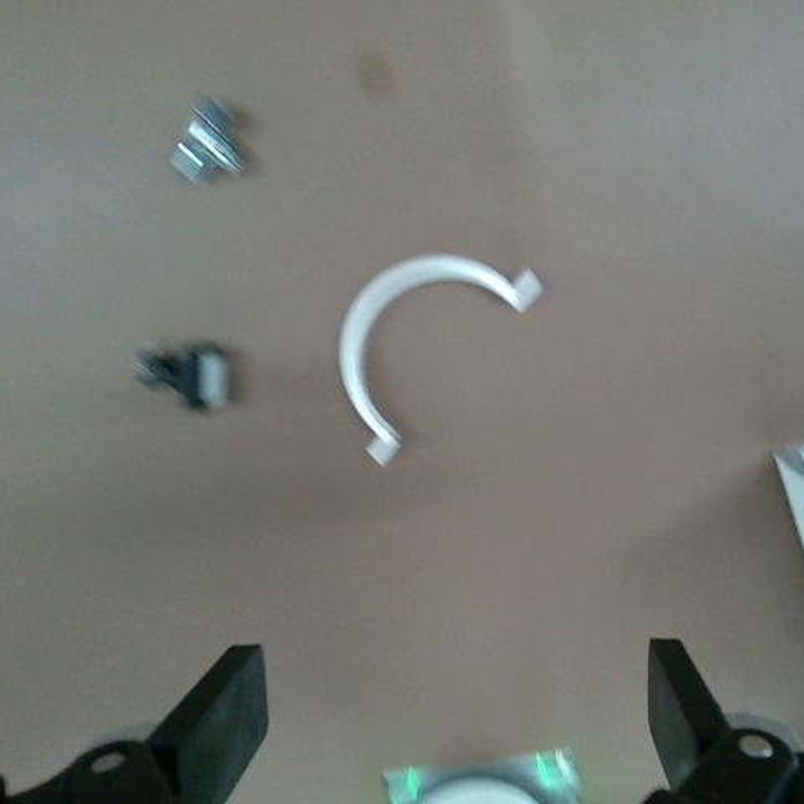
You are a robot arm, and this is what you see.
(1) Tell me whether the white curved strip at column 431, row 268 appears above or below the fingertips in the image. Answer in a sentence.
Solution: The white curved strip at column 431, row 268 appears above the fingertips in the image.
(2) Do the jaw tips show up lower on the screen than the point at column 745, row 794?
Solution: No.
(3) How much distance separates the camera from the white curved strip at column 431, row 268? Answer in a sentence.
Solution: Relative to the camera, the white curved strip at column 431, row 268 sits at a depth of 51.2 centimetres.
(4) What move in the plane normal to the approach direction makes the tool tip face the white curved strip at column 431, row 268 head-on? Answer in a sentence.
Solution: The planar move that aligns the end effector with the white curved strip at column 431, row 268 is 4.5 centimetres left and 14.2 centimetres up.
